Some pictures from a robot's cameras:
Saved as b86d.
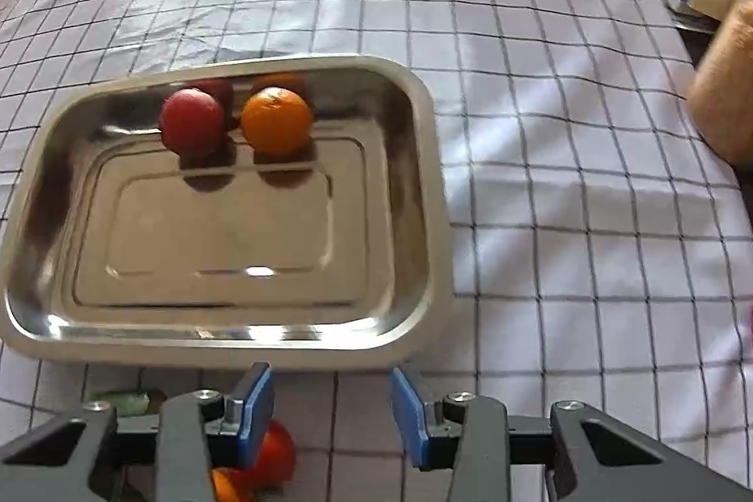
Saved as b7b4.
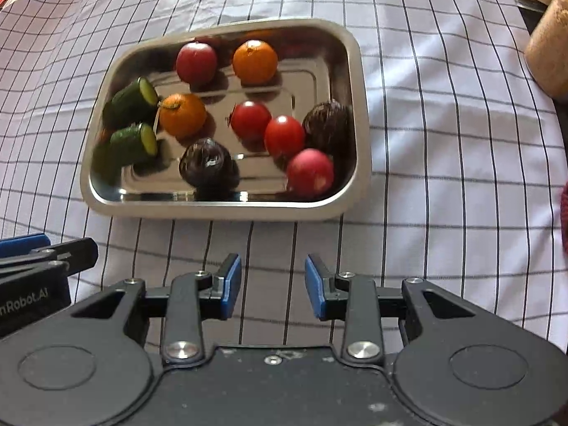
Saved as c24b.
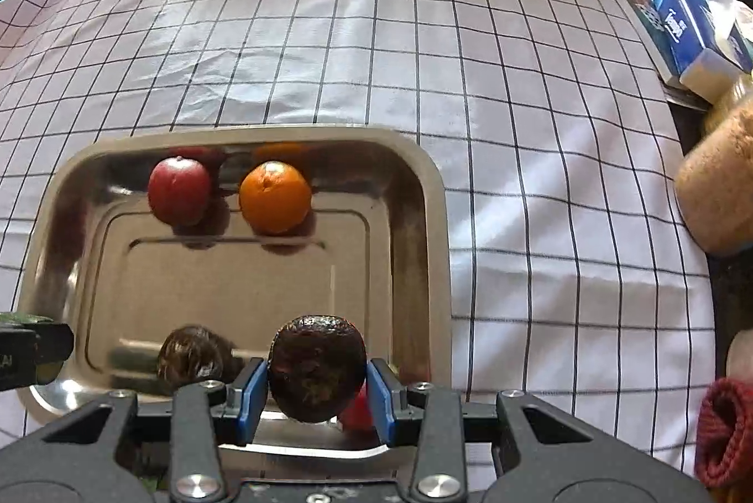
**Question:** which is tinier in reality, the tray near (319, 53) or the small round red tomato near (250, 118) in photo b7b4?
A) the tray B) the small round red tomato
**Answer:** B

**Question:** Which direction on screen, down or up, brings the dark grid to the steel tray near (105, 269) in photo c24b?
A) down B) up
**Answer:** A

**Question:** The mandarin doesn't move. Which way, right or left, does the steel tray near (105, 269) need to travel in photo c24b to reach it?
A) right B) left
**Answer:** A

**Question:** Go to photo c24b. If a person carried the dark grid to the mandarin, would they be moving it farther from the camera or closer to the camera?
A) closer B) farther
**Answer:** A

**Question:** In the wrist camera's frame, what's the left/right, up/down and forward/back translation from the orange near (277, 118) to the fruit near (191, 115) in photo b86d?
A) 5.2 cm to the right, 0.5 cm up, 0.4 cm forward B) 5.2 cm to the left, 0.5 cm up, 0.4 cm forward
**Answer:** B

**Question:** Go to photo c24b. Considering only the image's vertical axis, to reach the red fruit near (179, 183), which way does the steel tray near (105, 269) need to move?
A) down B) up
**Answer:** B

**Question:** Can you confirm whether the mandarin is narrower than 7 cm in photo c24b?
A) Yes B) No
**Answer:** A

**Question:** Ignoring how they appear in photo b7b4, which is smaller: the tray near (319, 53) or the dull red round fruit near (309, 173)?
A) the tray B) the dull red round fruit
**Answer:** B

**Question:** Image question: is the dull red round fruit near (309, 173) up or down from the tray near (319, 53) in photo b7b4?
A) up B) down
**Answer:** B

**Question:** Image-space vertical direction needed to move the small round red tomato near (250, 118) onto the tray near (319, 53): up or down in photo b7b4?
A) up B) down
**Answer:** A

